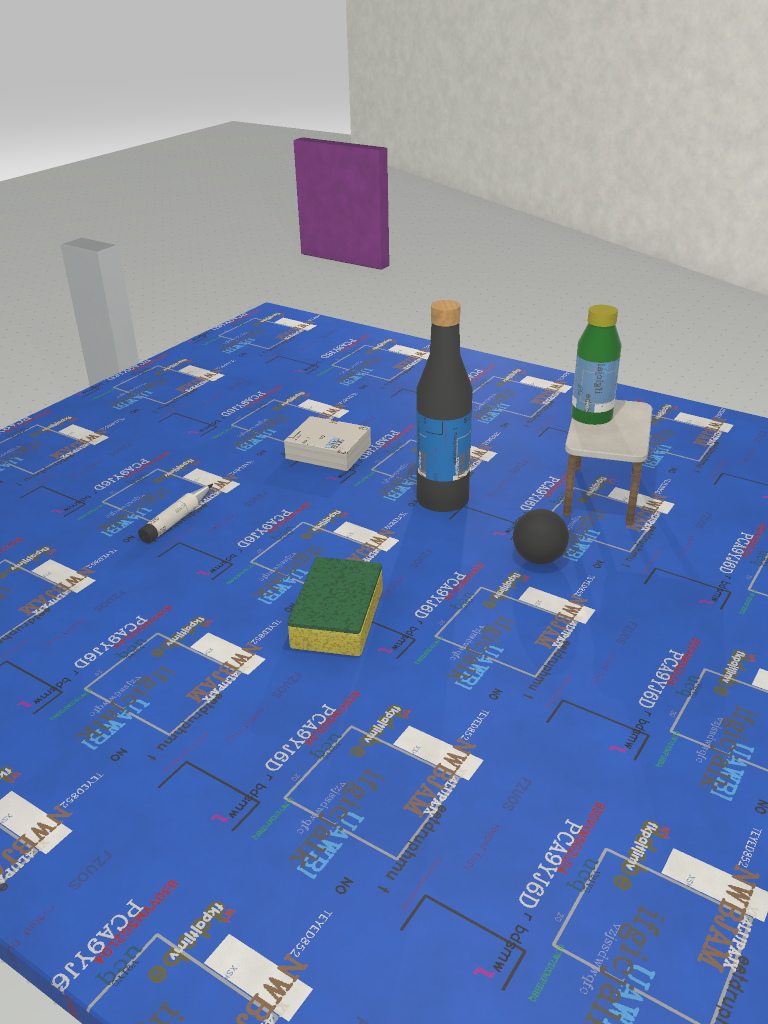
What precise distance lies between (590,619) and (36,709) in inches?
19.93

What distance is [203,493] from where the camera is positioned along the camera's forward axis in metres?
1.082

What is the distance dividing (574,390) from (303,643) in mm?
417

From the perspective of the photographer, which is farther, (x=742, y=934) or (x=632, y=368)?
(x=632, y=368)

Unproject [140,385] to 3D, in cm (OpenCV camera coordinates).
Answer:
(-35.1, -18.2, 135.9)

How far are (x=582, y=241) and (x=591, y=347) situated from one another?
3.447m

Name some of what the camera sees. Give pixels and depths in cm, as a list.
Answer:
- sponge (336, 606): 86.7 cm
- bottle (597, 367): 99.8 cm

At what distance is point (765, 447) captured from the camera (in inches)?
45.96

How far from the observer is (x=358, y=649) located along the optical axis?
33.52 inches

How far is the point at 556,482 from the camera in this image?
1.108 meters

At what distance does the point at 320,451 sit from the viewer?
3.740ft

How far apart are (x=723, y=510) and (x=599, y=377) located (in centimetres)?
21.0

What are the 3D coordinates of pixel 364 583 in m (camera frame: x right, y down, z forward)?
(-0.019, 0.068, 0.896)

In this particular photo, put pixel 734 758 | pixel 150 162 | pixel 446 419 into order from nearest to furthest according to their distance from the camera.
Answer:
pixel 734 758, pixel 446 419, pixel 150 162

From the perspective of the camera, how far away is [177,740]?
77.6 centimetres

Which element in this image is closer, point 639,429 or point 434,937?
point 434,937

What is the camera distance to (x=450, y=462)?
102.5cm

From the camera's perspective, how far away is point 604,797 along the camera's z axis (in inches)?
28.24
